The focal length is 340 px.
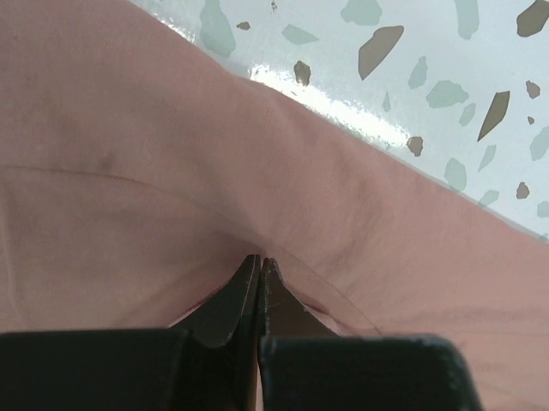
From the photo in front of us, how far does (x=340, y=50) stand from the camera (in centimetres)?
14.5

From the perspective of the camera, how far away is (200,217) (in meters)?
0.147

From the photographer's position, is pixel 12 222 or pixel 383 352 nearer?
pixel 383 352

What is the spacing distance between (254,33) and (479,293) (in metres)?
0.185

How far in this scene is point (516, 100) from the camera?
0.170m

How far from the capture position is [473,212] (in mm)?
178

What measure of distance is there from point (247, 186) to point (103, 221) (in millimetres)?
63

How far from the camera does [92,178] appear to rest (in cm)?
13.1

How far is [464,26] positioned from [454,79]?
2.3cm

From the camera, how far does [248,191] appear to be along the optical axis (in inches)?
5.54

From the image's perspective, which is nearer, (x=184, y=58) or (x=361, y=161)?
(x=184, y=58)

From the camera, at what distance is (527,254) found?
0.643 feet

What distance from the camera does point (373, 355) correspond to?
3.2cm

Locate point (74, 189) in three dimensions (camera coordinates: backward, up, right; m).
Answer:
(-0.131, 0.007, -0.081)

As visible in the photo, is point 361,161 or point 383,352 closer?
point 383,352

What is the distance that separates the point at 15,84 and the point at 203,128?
0.208 feet

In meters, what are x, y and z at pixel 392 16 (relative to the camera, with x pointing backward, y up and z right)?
(-0.144, 0.084, 0.049)
